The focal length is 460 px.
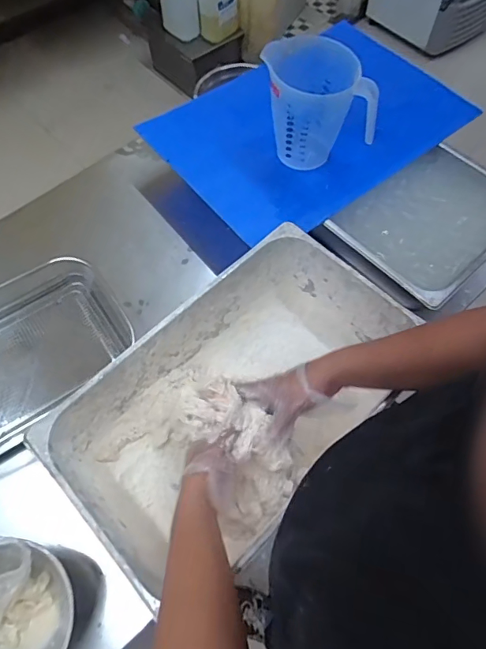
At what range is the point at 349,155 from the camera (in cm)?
90.8

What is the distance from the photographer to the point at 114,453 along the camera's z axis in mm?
725

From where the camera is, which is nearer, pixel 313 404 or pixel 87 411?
pixel 313 404

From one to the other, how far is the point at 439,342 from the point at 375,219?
0.367m

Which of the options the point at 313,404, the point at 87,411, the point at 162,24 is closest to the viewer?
the point at 313,404

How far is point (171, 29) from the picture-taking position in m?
2.169

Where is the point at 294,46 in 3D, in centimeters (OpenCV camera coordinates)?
(8.9, -47.8, 78.6)

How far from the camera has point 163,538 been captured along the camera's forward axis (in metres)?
0.671

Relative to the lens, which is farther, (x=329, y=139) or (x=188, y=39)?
(x=188, y=39)

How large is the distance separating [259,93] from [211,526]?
873 millimetres

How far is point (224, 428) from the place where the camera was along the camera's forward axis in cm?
62.2

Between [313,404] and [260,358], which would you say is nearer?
[313,404]

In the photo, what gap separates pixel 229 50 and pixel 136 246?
178.6 cm

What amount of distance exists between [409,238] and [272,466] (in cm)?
48.5

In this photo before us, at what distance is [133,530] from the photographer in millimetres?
656

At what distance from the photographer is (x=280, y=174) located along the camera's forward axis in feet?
2.959

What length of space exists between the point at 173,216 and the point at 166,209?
2.6cm

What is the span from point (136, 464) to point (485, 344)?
0.534 metres

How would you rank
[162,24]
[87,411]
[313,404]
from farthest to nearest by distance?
1. [162,24]
2. [87,411]
3. [313,404]

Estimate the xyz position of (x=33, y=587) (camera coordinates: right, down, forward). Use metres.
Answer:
(-0.297, 0.371, 0.647)

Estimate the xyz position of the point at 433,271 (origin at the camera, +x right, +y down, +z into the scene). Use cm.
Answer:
(33.3, -9.3, 79.8)

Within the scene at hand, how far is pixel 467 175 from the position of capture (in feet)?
2.902

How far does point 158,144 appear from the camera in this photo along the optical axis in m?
0.882
